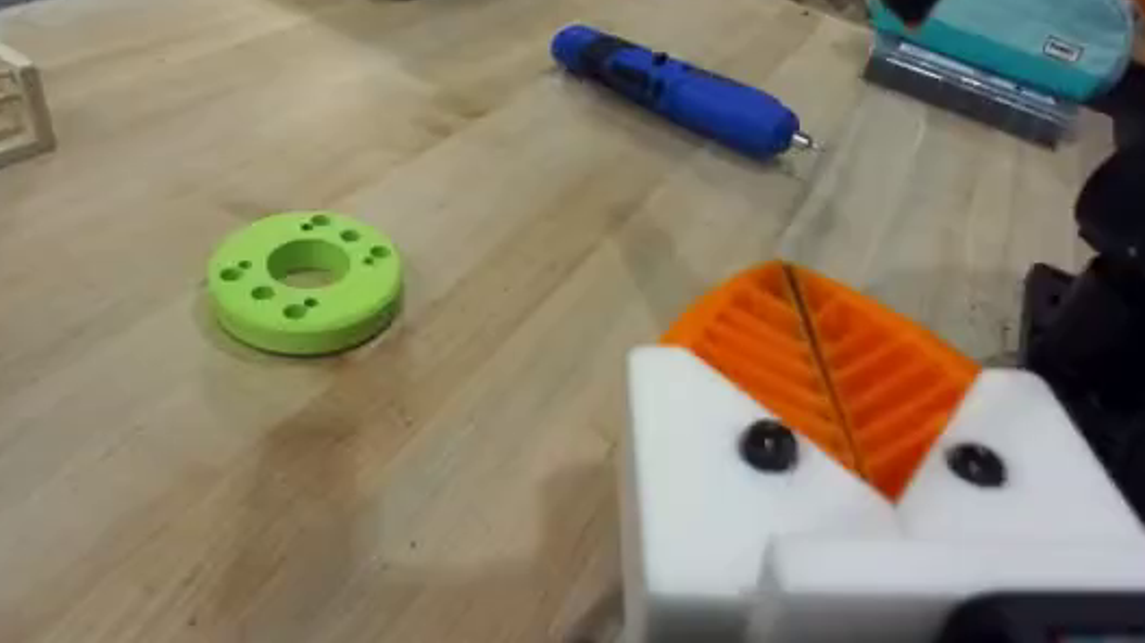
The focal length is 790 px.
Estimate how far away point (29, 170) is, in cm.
42.4
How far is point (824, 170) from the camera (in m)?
0.61
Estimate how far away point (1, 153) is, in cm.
41.8
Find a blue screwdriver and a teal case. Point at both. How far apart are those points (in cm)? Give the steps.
Blue screwdriver: pixel (678, 85), depth ≈ 59.4 cm
Teal case: pixel (1035, 22), depth ≈ 73.9 cm
Gap across the image ≈ 36.1 cm
Depth gap = 73.9 - 59.4 = 14.5 cm
Straight-line distance = √(gap across the image² + depth gap²) = √(36.1² + 14.5²) = 38.9 cm
